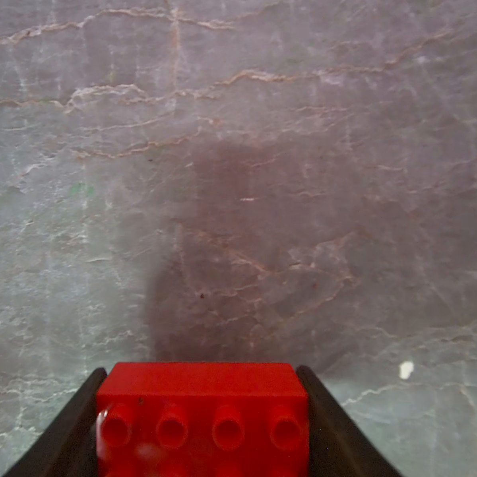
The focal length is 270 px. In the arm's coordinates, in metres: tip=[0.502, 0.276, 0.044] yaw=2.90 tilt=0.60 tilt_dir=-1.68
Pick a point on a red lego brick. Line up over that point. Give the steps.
Red lego brick: pixel (202, 396)
Going straight down, the gripper lands at: (204, 386)
Gap right in the picture ≈ 0.001 m
Gap up in the picture ≈ 0.007 m (as if seen from straight overhead; perspective puts the point's pixel below the landing spot)
Picture right, in the arm's axes = (cos(yaw), sin(yaw)) = (cos(2.90), sin(2.90)) = (-0.971, 0.239)
Picture up, in the arm's axes = (-sin(yaw), cos(yaw)) = (-0.239, -0.971)
Move = gap right · picture right + gap up · picture up = 0.001 · (-0.971, 0.239) + 0.007 · (-0.239, -0.971) = (-0.003, -0.007) m
Goal = tip + move = (0.502, 0.276) + (-0.003, -0.007) = (0.499, 0.269) m
Length of the move = √((-0.003)² + (-0.007)²) = 0.008 m
Already lined up (within 0.02 m)? 0.008 < 0.02, so yes
